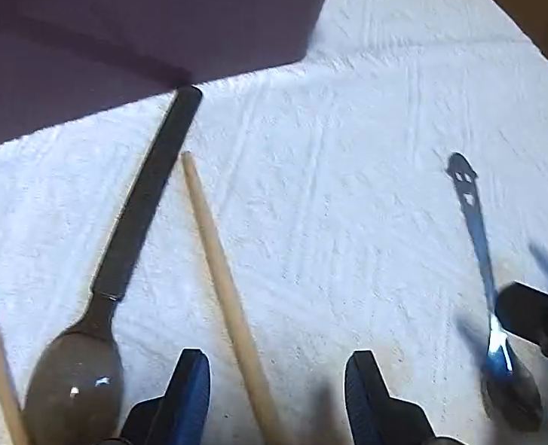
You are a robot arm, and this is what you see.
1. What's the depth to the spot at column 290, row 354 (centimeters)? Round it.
I'd say 16 cm.
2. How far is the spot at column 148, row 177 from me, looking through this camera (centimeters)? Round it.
About 18 cm from the camera.
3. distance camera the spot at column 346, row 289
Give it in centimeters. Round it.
Its depth is about 17 cm.
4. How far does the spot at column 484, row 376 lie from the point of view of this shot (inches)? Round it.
I'd estimate 7 in.
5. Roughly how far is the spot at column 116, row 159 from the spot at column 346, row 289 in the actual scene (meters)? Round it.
approx 0.11 m
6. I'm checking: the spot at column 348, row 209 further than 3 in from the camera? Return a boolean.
True
